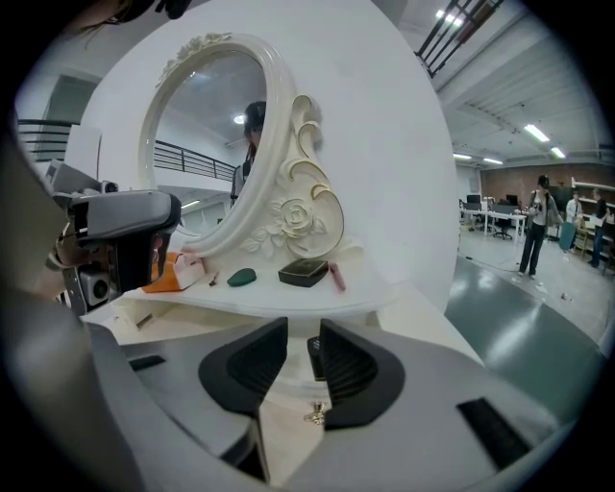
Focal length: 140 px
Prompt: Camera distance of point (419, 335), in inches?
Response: About 6.6 inches

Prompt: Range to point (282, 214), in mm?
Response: About 245 millimetres

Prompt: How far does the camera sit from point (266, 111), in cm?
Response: About 20.1 centimetres

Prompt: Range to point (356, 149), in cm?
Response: About 23.8 centimetres

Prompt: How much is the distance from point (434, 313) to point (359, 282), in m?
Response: About 0.173 metres

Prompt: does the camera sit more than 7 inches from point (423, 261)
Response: Yes

